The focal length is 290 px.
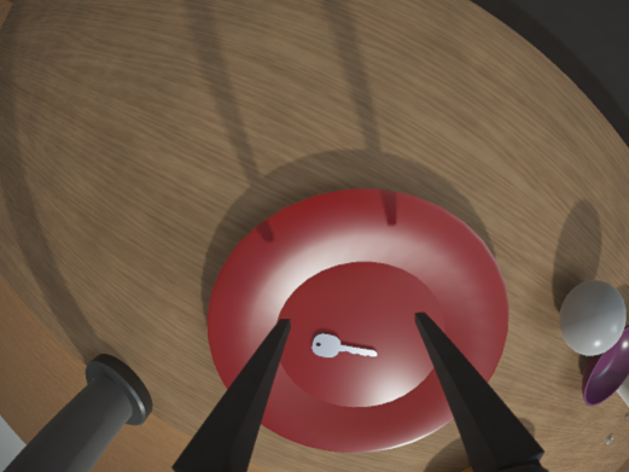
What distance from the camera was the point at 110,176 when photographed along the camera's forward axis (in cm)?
20.3

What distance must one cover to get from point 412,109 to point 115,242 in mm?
262

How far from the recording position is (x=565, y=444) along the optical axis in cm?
21.9

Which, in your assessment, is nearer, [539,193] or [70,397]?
[539,193]

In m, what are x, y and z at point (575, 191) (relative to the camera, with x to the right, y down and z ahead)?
(0.221, -0.041, 0.170)

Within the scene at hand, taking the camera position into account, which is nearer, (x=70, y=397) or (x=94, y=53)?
(x=94, y=53)

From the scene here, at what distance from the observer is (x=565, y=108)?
159 mm

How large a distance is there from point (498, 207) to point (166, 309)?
279mm

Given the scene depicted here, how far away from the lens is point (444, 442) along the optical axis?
0.223 metres

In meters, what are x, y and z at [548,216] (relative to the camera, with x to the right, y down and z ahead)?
(0.189, -0.018, 0.177)

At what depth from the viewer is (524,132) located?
168mm

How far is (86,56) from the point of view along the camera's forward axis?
0.186 meters

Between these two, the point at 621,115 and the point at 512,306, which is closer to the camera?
the point at 512,306

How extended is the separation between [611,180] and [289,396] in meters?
0.362

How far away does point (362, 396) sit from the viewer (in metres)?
0.213

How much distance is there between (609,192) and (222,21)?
37.2 cm

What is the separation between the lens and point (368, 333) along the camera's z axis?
202mm
